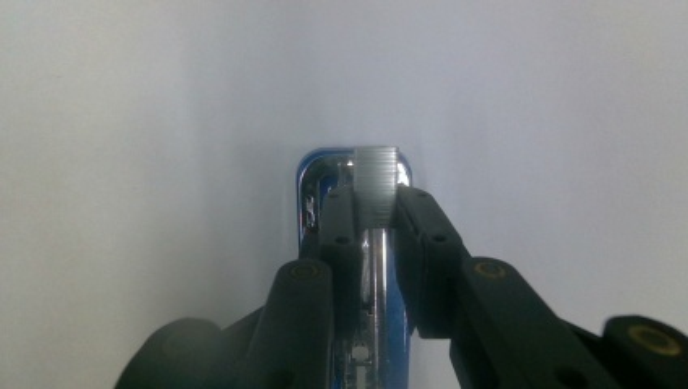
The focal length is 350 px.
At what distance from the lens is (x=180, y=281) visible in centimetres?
18.5

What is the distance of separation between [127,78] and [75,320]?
13.1 cm

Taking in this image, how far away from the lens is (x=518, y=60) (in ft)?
0.57

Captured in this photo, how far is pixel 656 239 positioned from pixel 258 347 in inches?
8.39

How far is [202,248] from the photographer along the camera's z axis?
0.602ft

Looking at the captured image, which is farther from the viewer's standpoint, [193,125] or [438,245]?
[193,125]

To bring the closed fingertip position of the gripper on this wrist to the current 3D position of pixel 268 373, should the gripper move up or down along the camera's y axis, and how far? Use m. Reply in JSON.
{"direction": "down", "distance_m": 0.016}

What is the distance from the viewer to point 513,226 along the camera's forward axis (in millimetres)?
179

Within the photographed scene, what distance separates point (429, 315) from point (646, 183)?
17.2cm

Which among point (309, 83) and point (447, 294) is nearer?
point (447, 294)

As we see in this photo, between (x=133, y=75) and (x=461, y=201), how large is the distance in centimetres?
17.9

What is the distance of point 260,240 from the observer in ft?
0.60

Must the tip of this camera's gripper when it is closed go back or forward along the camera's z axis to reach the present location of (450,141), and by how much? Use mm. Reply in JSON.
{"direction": "forward", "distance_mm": 65}

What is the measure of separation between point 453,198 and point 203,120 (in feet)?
0.44

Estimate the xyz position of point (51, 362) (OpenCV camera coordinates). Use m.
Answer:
(-0.157, 0.090, 0.188)

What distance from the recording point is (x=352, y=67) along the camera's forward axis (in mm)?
176

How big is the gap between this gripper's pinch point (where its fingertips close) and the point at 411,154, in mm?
76

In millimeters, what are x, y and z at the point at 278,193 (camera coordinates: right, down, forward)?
(-33, -1, 181)

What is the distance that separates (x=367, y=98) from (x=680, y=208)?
0.17 m

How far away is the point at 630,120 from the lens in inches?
6.86

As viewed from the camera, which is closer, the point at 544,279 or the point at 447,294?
the point at 447,294

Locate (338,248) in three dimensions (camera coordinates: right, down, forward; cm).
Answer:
(-0.1, 1.1, 7.5)

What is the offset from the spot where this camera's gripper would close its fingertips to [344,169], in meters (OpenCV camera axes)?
(-0.008, -0.020, 0.051)

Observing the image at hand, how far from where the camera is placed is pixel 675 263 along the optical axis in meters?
0.18

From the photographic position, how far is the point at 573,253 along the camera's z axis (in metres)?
0.18
